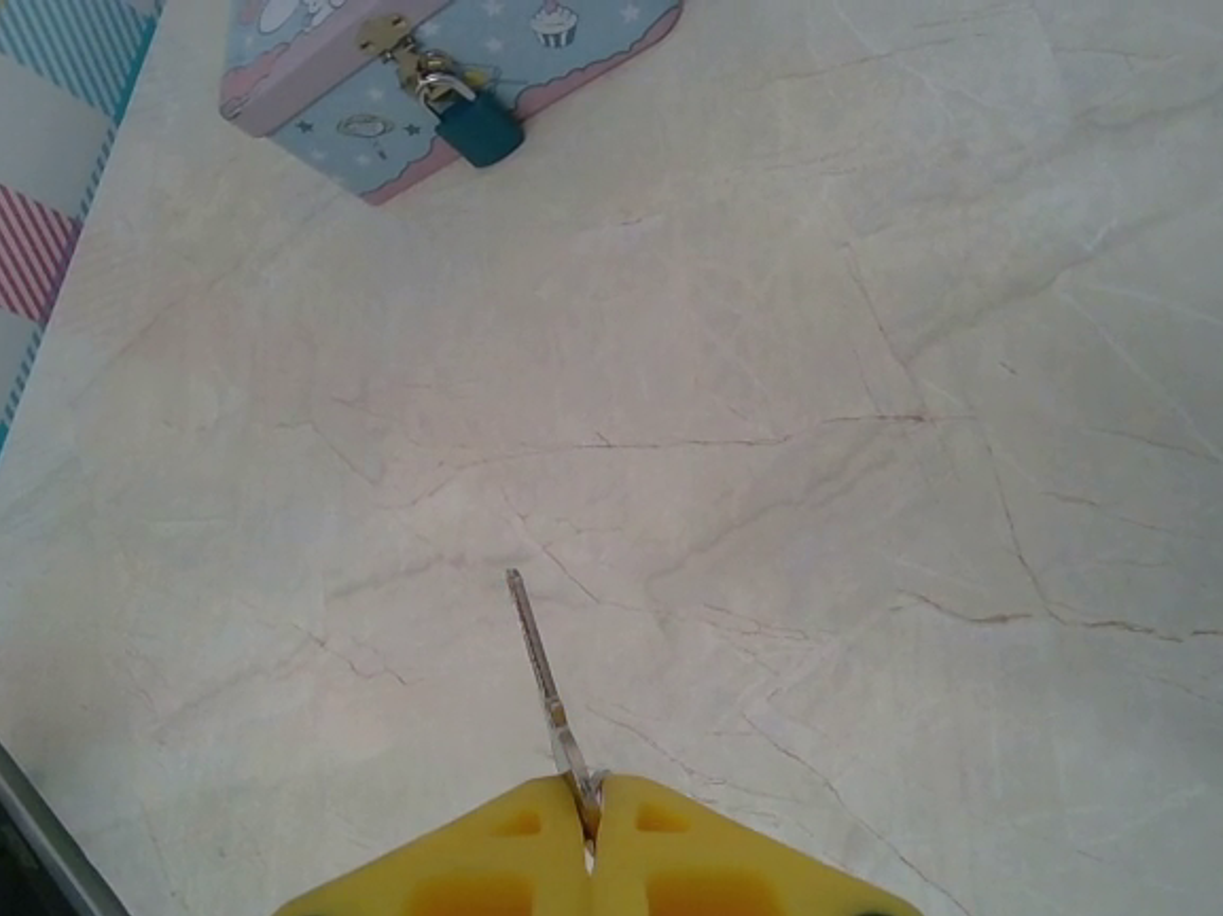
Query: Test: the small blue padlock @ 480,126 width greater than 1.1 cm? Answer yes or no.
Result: yes
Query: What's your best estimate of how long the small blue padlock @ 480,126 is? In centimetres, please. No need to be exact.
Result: close to 4 cm
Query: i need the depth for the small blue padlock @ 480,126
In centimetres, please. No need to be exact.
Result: I'd estimate 32 cm.
